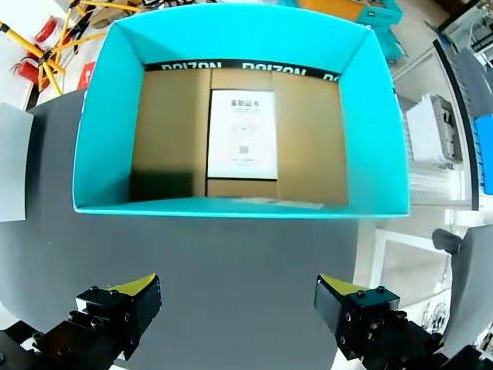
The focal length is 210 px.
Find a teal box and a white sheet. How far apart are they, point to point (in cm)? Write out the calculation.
Teal box: pixel (238, 37), depth ≈ 25.6 cm
White sheet: pixel (240, 133), depth ≈ 34.7 cm
Difference in the image plane ≈ 14.2 cm
Depth difference = 34.7 - 25.6 = 9.1 cm
Total distance = √(difference in the image plane² + depth difference²) = √(14.2² + 9.1²) = 16.9 cm
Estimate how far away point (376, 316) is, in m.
0.060
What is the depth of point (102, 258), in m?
0.347
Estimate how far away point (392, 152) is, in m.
0.220
